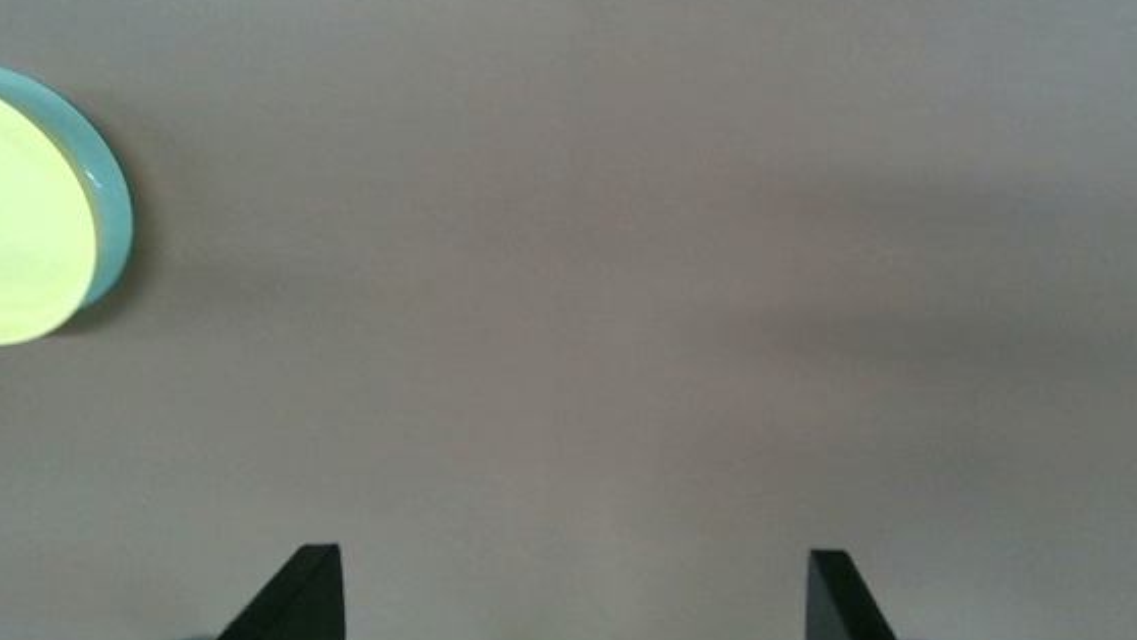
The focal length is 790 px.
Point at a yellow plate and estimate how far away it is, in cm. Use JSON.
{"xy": [17, 229], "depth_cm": 53.1}
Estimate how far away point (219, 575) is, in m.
0.657
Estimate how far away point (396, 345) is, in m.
0.589
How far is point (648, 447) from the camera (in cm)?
61.7
